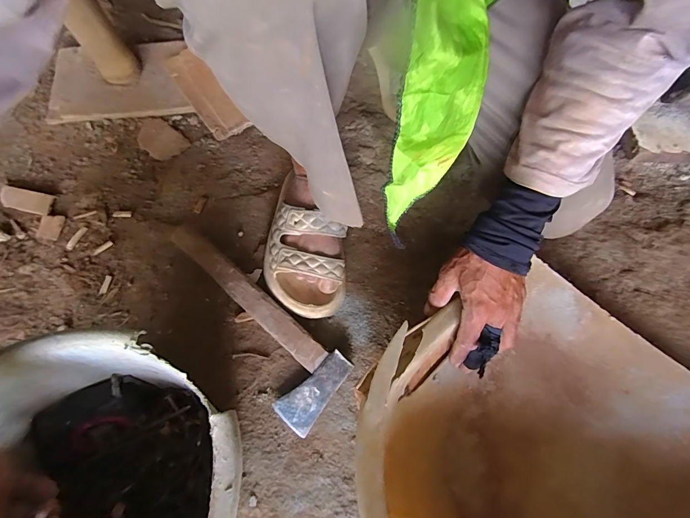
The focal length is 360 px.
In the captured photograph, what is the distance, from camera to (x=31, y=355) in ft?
0.972

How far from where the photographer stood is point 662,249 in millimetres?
542

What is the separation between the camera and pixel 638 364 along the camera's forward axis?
0.451 meters

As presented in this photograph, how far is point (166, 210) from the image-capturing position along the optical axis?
0.578 m

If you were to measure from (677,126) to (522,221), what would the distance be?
52.8 centimetres

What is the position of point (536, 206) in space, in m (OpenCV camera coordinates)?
(0.186, -0.051, 0.353)

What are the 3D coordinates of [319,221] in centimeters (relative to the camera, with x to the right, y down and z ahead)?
(-3.3, -4.9, 47.8)

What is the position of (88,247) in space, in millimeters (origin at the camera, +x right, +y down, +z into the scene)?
(-393, -18, 557)

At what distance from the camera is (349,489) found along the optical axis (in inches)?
16.60

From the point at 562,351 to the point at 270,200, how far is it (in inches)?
18.26

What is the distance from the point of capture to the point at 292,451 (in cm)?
43.9

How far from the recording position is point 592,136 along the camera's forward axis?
330 mm

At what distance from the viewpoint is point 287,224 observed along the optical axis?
491 millimetres

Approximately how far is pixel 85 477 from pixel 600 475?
564 millimetres

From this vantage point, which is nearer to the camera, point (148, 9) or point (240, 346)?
point (240, 346)

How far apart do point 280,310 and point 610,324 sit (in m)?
0.422

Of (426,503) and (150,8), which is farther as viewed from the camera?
(150,8)

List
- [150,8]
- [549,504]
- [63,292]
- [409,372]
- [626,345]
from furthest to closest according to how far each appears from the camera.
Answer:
[150,8] → [63,292] → [626,345] → [549,504] → [409,372]

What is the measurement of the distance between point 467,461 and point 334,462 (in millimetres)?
158

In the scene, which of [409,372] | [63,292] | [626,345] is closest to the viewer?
[409,372]

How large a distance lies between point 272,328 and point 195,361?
0.371 ft

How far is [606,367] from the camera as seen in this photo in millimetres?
450

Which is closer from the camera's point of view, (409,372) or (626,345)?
(409,372)
